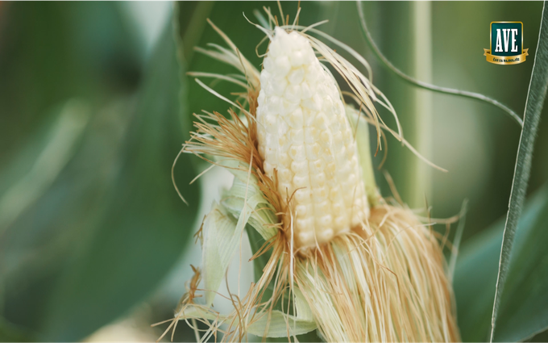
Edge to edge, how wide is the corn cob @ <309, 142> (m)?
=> 0.041 meters
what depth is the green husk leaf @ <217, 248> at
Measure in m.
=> 0.212 meters
